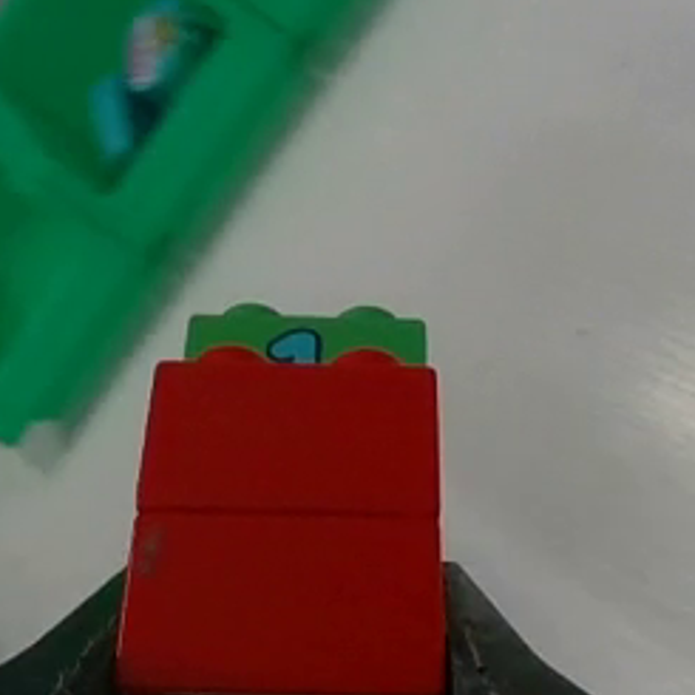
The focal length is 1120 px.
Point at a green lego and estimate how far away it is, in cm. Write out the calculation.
Pixel: (248, 327)
Endpoints: (189, 331), (424, 337)
Apparent size = √((424 − 189)² + (337 − 331)²) = 235 px
True size ≈ 3.1 cm
Depth = focal length × true size / apparent size = 1120 × 3.1 / 235 = 14.8 cm
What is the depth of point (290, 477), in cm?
12.0
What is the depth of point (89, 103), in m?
0.642
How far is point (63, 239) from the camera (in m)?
0.635
